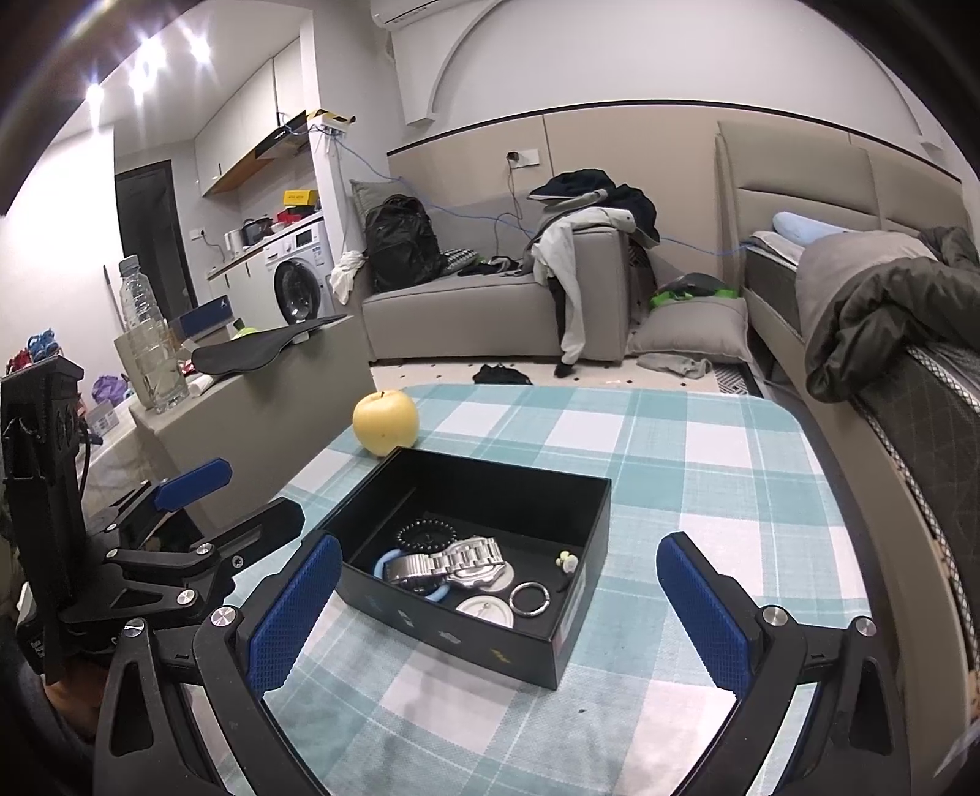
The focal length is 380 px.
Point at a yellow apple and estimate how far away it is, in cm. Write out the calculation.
Location: (386, 418)
Opposite edges: (354, 433), (417, 410)
Span in pixels = sqrt((417 - 354)^2 + (433 - 410)^2) = 67 px
True span: about 7.4 cm
Distance = focal length * true span / span in pixels = 380 * 7.4 / 67 = 42.0 cm
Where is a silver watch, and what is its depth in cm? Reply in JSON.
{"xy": [471, 562], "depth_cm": 25.6}
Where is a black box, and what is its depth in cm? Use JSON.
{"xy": [539, 515], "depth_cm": 27.1}
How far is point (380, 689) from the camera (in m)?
0.190
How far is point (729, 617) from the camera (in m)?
0.065
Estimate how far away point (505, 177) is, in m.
1.717
